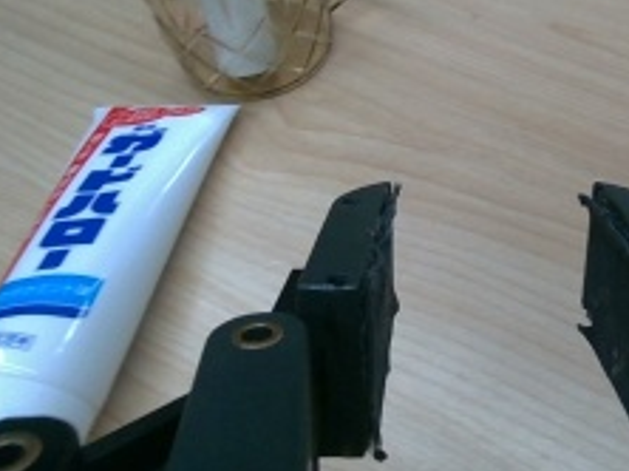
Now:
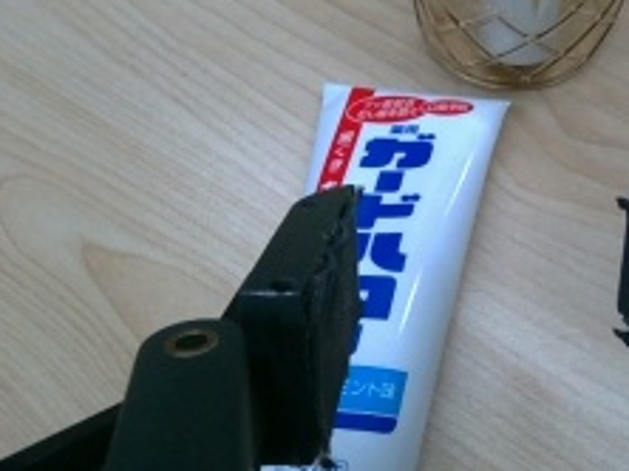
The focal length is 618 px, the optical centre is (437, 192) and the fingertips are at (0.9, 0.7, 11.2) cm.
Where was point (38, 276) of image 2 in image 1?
out of view
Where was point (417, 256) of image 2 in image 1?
[131, 206]
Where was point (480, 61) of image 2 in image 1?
[215, 78]
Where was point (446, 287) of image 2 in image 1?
[162, 235]
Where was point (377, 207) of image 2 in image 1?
[106, 177]
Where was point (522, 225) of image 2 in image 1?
[245, 192]
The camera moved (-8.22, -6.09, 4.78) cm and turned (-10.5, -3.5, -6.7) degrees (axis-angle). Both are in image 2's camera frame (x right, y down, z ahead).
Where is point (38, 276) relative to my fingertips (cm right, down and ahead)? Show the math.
Match in image 1: out of view, so can't triangulate
Depth by eye ≈ 18.7 cm
Right of the camera = (x − centre x) × depth ÷ focal length = (38 − 437) × 18.7 ÷ 618 = -12.1 cm
Down from the camera = (y − centre y) × depth ÷ focal length = (276 − 192) × 18.7 ÷ 618 = 2.5 cm
Offset = (right, down, depth) − fingertips = (-12.1, 2.5, 18.7) − (0.9, 0.7, 11.2) = (-13.0, 1.8, 7.5) cm
Would closing now pinch that exact spot? no
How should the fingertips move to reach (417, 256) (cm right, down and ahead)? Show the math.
Match in image 1: (131, 206)
Lens distortion: small
Without the rotation = (131, 206) rotated by (10.5, 3.5, 6.7) degrees = (179, 60)
Disparity in x = 179 − 417 = -238 px
Pixels from centre = 179 − 437 = -258 px
Depth = (focal length × move right − pixels from centre × move ahead) ÷ disparity = (618 × (-8.22) − (-258) × 4.78) ÷ (-238) = (-5079.96 − (-1233.24)) ÷ (-238) = -3846.72 ÷ (-238) = 16.2 cm
Right of the camera = (x − centre x) × depth ÷ focal length = (417 − 437) × 16.2 ÷ 618 = -0.5 cm
Down from the camera = (y − centre y) × depth ÷ focal length = (256 − 192) × 16.2 ÷ 618 = 1.7 cm
Offset = (right, down, depth) − fingertips = (-0.5, 1.7, 16.2) − (0.9, 0.7, 11.2) = (-1.4, 1.0, 5.0) cm
Would closing now pinch that exact spot? no
